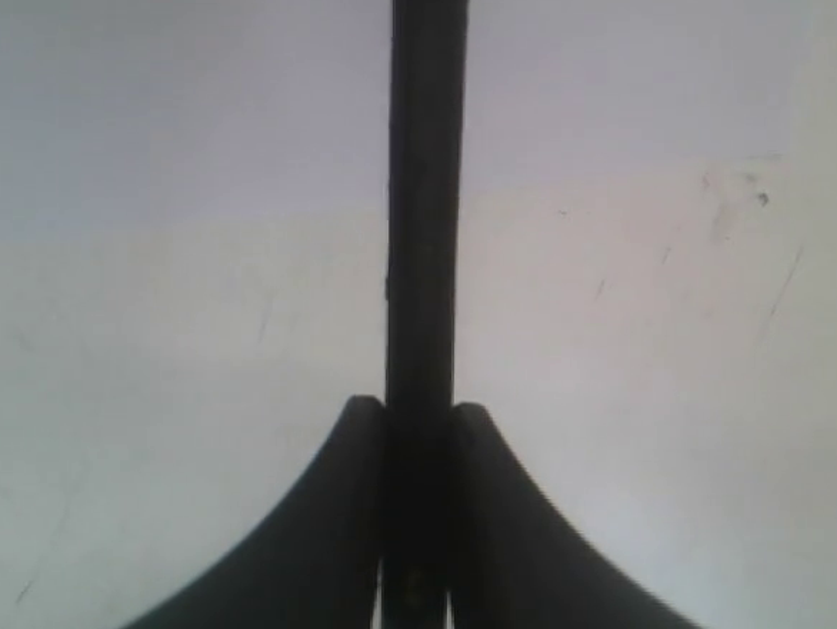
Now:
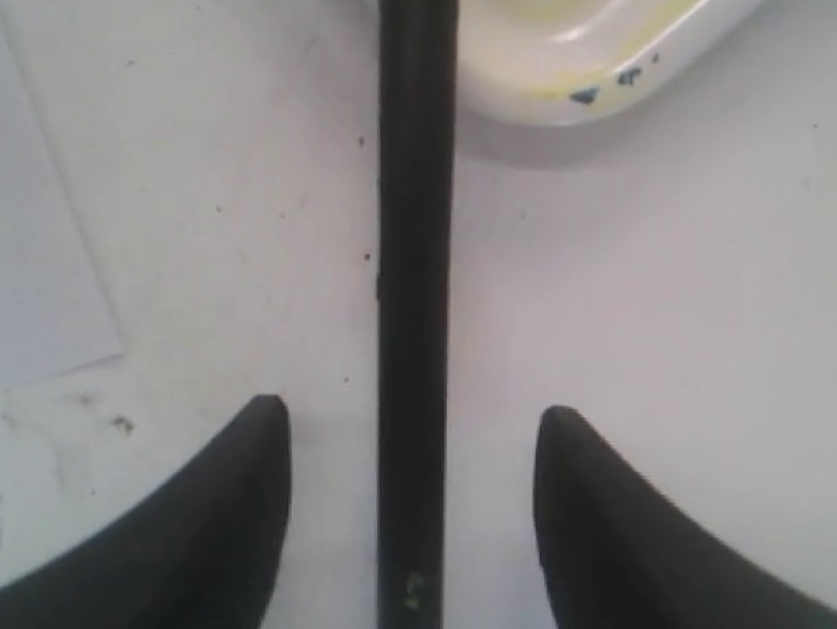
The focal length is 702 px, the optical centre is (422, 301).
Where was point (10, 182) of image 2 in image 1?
[765, 21]
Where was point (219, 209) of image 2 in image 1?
out of view
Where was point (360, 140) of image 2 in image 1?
out of view
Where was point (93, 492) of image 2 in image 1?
[730, 237]
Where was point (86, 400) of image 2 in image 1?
[749, 178]
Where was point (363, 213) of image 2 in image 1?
out of view
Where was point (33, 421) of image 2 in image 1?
[717, 184]
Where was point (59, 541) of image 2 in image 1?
[702, 263]
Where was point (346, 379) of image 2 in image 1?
out of view
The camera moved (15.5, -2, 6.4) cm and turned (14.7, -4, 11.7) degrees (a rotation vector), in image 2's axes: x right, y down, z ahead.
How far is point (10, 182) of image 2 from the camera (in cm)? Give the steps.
In image 1: (765, 21)
Lens distortion: small
Corrected for the turn = (765, 21) rotated by (-14.7, 4, -11.7) degrees = (754, 143)
Shift in x = 754 − 10 = 744 px
Pixels from centre = 754 − 422 = 332 px
Depth = (focal length × move right − pixels from centre × move ahead) / shift = (702 × 15.5 − 332 × 6.4) / 744 = (10881 − 2124.8) / 744 = 8756.2 / 744 = 11.8 cm
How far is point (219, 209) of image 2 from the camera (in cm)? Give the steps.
In image 1: out of view, so can't triangulate
Depth ≈ 12.4 cm
